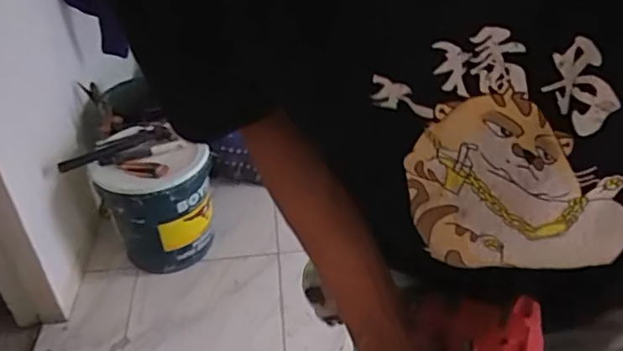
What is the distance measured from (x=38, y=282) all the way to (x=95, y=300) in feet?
0.606

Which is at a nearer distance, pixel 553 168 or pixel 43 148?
pixel 553 168

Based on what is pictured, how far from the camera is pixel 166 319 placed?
5.107 ft

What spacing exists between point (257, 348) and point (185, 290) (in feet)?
0.999

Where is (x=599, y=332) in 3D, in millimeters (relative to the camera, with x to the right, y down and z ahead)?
(252, 138, 515)

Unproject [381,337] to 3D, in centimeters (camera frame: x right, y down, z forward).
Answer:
(5.6, 13.0, 47.1)

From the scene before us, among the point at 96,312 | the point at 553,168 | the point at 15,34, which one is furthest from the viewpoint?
the point at 96,312

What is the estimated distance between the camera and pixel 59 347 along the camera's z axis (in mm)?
1478

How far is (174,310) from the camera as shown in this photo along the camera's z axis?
5.178 feet

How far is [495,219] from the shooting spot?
0.360 m

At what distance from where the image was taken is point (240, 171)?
6.251ft

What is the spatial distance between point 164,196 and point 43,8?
0.606m

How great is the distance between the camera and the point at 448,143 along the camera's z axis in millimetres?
362

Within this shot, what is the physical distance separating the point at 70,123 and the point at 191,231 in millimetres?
481

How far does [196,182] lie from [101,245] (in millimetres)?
496

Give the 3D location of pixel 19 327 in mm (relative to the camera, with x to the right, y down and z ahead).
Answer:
(-775, 405, 1559)

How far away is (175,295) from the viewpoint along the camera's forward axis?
64.03 inches

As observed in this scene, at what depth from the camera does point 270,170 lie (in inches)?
19.42

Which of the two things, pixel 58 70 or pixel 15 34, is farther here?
pixel 58 70

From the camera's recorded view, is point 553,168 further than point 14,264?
No

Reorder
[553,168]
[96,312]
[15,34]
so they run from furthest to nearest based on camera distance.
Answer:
[96,312], [15,34], [553,168]

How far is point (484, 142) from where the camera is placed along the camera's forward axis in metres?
0.341
